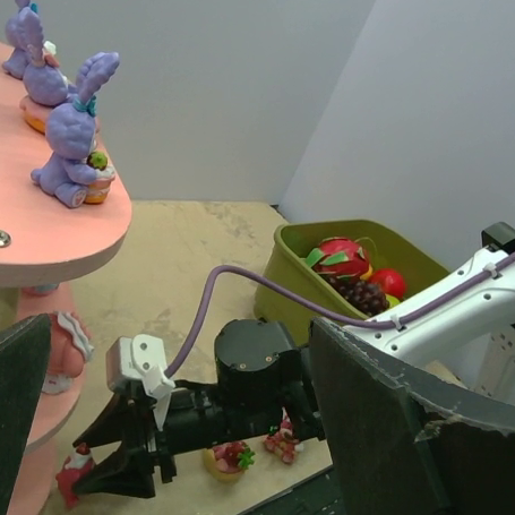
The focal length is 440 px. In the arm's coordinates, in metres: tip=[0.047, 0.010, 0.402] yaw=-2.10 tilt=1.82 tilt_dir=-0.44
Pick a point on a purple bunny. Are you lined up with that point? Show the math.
Purple bunny: at (65, 177)
Where the gripper would land if lowered vertically: (144, 409)
Error right in the image ≈ -0.068 m
Error up in the image ≈ 0.135 m
Image right, in the arm's axes = (cos(yaw), sin(yaw)) = (cos(-2.10), sin(-2.10)) = (-0.505, -0.863)
Image up, in the arm's axes = (-sin(yaw), cos(yaw)) = (0.863, -0.505)
Move = error right × image right + error up × image up = -0.068 × (-0.505, -0.863) + 0.135 × (0.863, -0.505) = (0.151, -0.009) m
New position = tip + move = (0.047, 0.010) + (0.151, -0.009) = (0.198, 0.001) m
Length of the move = √(0.151² + (-0.009)²) = 0.151 m
Lined up (within 0.02 m)? 0.151 ≥ 0.02, so no
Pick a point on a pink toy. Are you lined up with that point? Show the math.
Pink toy: at (73, 349)
Where the gripper would land if lowered vertically: (144, 409)
Error right in the image ≈ -0.039 m
Error up in the image ≈ 0.123 m
Image right, in the arm's axes = (cos(yaw), sin(yaw)) = (cos(-2.10), sin(-2.10)) = (-0.505, -0.863)
Image up, in the arm's axes = (-sin(yaw), cos(yaw)) = (0.863, -0.505)
Move = error right × image right + error up × image up = -0.039 × (-0.505, -0.863) + 0.123 × (0.863, -0.505) = (0.126, -0.028) m
New position = tip + move = (0.047, 0.010) + (0.126, -0.028) = (0.173, -0.018) m
Length of the move = √(0.126² + (-0.028)²) = 0.129 m
Lined up (within 0.02 m)? 0.129 ≥ 0.02, so no
